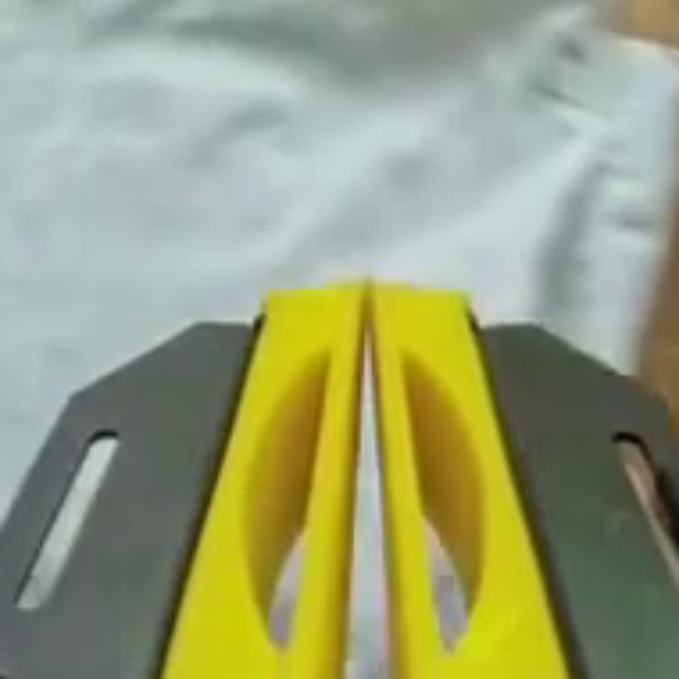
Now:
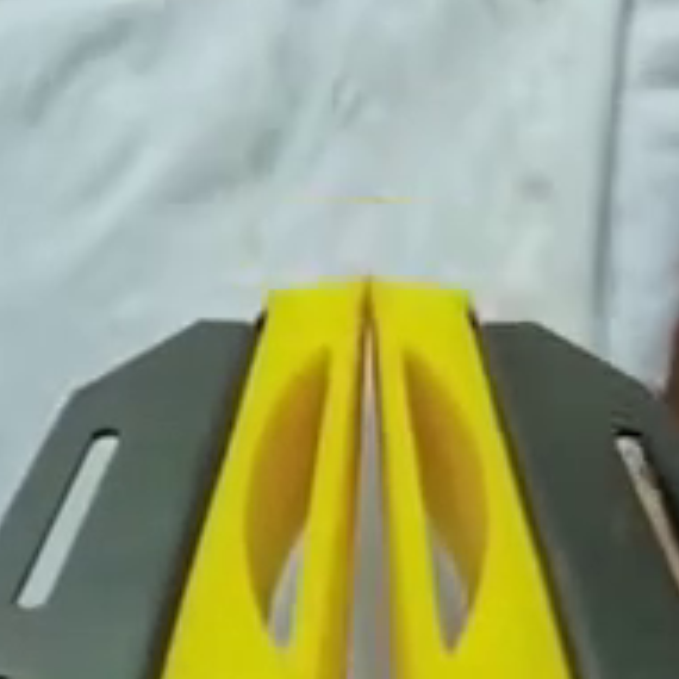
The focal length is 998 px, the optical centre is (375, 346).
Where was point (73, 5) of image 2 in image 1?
[219, 81]
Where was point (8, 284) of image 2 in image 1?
[196, 259]
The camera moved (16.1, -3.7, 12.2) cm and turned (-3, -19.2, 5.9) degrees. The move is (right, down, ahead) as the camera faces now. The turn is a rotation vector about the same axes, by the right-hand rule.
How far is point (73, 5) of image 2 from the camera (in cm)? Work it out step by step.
Match in image 1: (219, 81)
Lens distortion: too large to triangulate
Estimated depth ≈ 30.3 cm
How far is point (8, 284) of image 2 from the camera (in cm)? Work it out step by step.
Match in image 1: (196, 259)
Lens distortion: too large to triangulate
Estimated depth ≈ 27.3 cm
